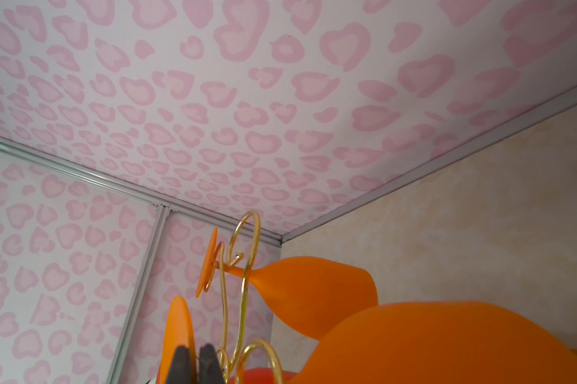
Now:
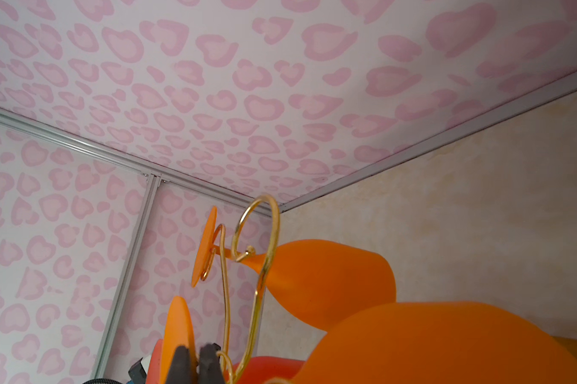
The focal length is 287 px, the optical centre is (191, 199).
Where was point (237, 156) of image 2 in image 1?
[241, 187]
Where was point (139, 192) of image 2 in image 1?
[149, 222]
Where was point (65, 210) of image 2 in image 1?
[80, 239]
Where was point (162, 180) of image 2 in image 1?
[171, 210]
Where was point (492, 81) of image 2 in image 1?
[463, 117]
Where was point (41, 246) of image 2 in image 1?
[55, 273]
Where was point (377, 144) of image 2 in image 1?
[370, 174]
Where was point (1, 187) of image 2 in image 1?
[21, 217]
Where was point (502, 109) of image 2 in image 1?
[476, 141]
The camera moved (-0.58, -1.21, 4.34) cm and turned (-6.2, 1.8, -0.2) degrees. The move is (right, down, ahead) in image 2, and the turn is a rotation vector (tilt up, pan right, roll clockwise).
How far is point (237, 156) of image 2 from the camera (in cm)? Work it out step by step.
Match in image 1: (241, 187)
Lens distortion: small
Corrected for the turn = (241, 187) rotated by (6.2, -1.8, 0.2) degrees = (232, 156)
Disparity in x = 232 - 237 = -5 px, too small to triangulate
Depth by eye ≈ 70.5 cm
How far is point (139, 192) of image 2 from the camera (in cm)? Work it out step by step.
Match in image 1: (149, 222)
Lens distortion: small
Corrected for the turn = (149, 222) rotated by (6.2, -1.8, 0.2) degrees = (140, 191)
Disparity in x = 140 - 139 = 1 px, too small to triangulate
Depth by eye ≈ 87.3 cm
